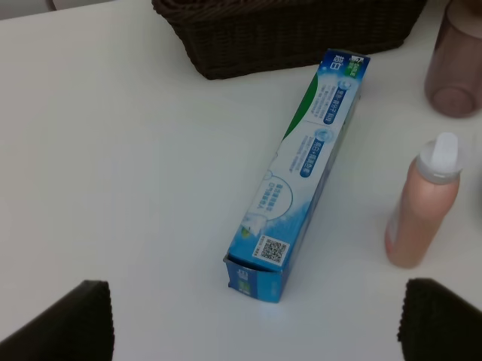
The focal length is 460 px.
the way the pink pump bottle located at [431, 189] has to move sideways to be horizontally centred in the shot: left.
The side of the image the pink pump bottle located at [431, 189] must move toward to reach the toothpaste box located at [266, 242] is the left.
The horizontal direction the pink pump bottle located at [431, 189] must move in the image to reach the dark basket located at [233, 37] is left.
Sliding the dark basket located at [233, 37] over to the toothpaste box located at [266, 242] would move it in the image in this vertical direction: down.
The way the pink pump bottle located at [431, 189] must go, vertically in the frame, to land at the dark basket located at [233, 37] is up.
